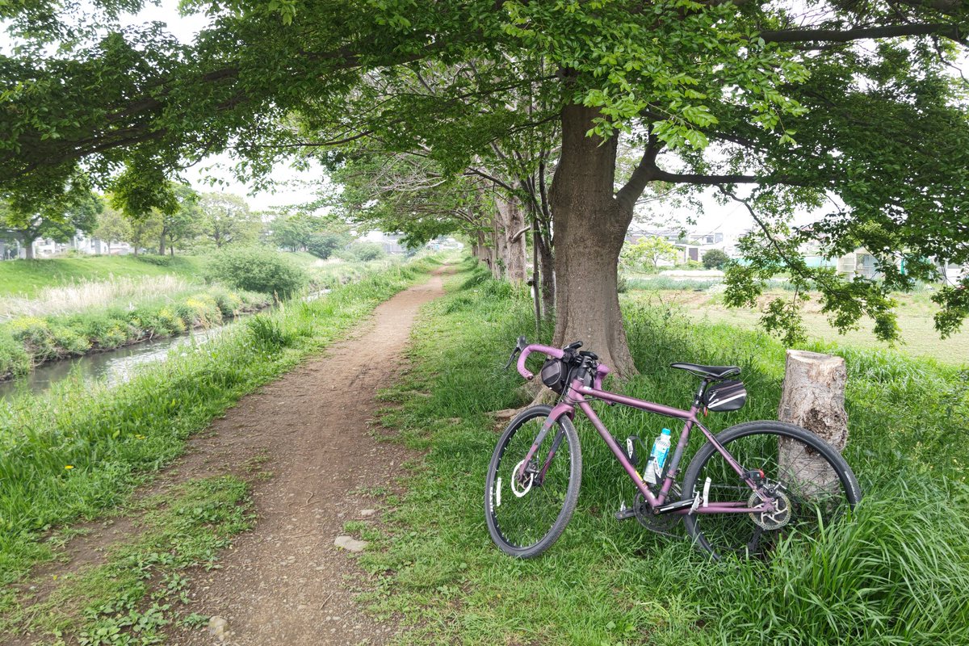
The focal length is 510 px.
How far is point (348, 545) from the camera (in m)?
3.527
